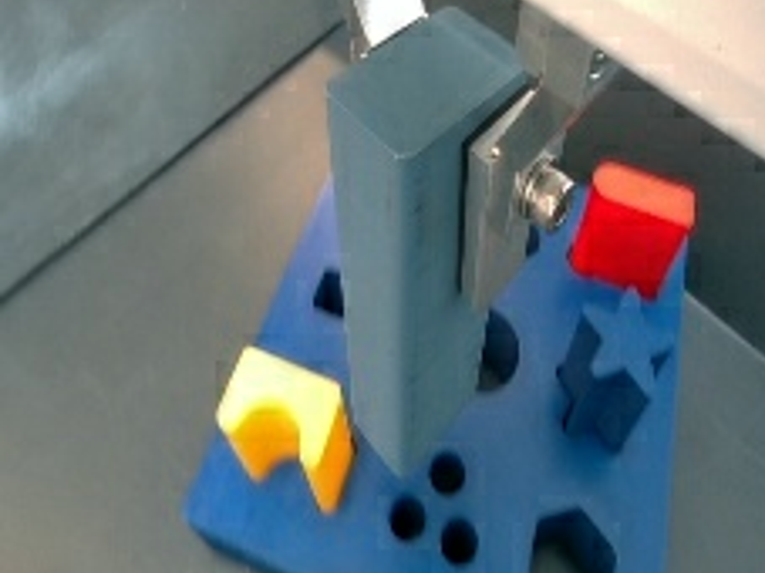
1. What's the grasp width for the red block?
approx. 5.1 cm
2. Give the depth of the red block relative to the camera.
approx. 28.0 cm
